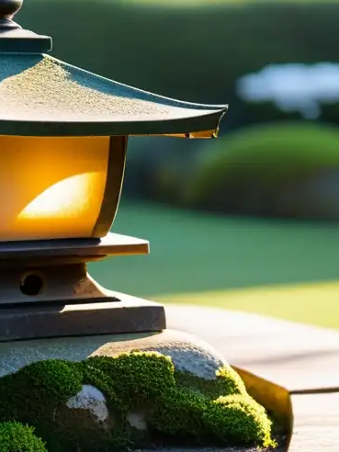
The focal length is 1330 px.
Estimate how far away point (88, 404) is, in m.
3.76
